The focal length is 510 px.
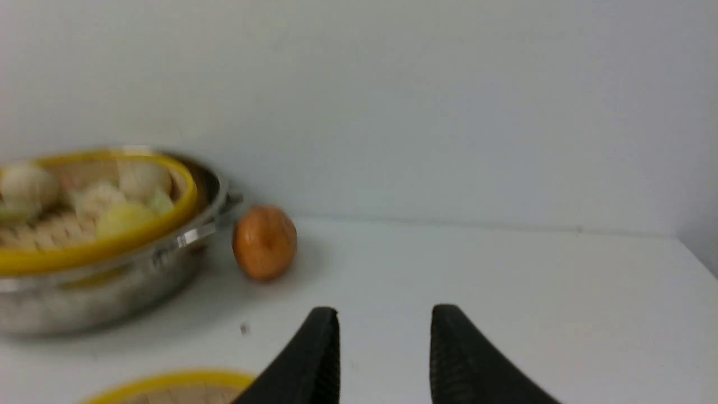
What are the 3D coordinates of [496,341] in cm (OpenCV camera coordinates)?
(10.6, 10.9, 42.7)

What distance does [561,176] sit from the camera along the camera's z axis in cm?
57.8

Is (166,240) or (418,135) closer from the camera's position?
(166,240)

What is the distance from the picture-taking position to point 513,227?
2.018ft

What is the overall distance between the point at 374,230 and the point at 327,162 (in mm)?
101

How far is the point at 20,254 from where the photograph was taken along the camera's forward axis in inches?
15.79

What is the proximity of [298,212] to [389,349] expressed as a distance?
28.2cm

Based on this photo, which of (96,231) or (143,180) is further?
(143,180)

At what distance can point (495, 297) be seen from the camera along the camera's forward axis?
486 mm

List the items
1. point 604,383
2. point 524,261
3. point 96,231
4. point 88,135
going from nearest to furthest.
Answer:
1. point 604,383
2. point 96,231
3. point 524,261
4. point 88,135

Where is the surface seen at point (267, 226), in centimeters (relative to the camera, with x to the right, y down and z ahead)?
(-9.9, 1.5, 49.2)

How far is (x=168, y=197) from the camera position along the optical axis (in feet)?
1.793

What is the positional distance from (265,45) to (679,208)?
49.6cm

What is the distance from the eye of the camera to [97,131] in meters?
0.646

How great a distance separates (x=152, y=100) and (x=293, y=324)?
34.4cm

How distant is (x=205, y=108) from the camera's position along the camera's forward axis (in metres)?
0.610

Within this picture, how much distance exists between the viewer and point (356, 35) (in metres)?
0.544

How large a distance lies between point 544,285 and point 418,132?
0.216 meters

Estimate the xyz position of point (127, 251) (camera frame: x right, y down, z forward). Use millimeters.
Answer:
(-201, 33, 423)

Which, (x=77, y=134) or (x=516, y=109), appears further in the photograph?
(x=77, y=134)

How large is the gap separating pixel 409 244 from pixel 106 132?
1.335 feet

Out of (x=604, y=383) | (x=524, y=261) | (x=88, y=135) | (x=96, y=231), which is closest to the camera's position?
(x=604, y=383)

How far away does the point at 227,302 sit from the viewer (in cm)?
48.1
